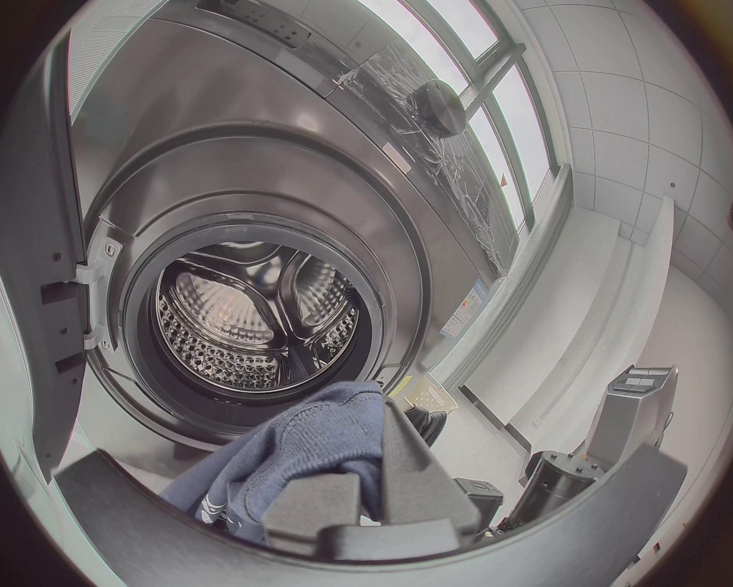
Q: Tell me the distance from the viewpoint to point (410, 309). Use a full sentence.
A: Measured from the camera, point (410, 309) is 26.2 centimetres away.
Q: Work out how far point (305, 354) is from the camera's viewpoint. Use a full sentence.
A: The depth of point (305, 354) is 52.1 centimetres.
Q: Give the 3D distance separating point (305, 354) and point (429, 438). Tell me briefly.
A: Straight-line distance, point (305, 354) to point (429, 438): 58.7 centimetres.
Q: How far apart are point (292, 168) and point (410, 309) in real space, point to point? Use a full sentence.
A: As the crow flies, point (292, 168) to point (410, 309) is 21.1 centimetres.
